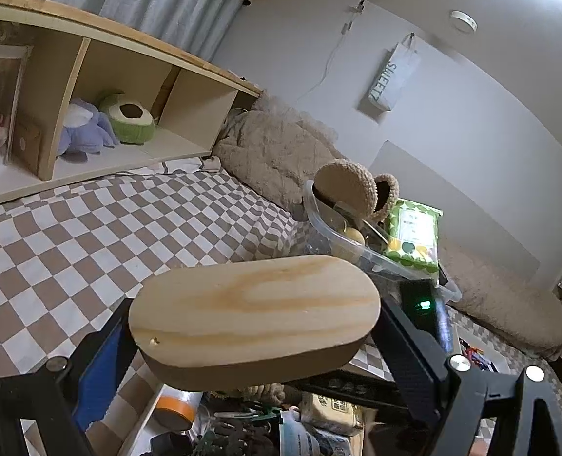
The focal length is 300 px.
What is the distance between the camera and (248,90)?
1.061 m

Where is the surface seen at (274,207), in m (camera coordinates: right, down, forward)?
(-0.021, -0.067, 0.982)

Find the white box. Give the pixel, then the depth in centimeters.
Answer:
[141, 426], 19.8 centimeters

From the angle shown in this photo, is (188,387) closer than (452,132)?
Yes

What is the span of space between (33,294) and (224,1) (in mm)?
1279

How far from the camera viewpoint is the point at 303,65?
3.925 ft

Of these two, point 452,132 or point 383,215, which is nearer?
point 383,215

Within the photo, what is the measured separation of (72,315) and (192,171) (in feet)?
2.028

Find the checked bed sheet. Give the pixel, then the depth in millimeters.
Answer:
(29,246), 294 millimeters

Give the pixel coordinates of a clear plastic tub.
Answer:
(356, 246)

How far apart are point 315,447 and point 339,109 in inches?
49.38

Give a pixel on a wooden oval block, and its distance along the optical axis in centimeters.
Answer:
(253,314), 9.6 centimeters

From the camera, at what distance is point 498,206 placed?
1.196m

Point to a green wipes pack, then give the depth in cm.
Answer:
(414, 233), 52.2 cm

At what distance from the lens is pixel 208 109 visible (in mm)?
982

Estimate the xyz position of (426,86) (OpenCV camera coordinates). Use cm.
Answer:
(66.2, -61.7, 111.6)

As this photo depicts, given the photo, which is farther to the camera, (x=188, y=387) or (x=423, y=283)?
(x=423, y=283)

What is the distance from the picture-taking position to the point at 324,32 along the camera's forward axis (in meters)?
1.130

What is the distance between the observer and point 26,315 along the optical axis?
8.81 inches

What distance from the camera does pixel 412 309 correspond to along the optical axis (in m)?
0.187

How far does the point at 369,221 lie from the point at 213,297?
1.475 ft

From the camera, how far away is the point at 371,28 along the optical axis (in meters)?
1.081

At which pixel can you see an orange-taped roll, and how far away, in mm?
(175, 409), 228 mm
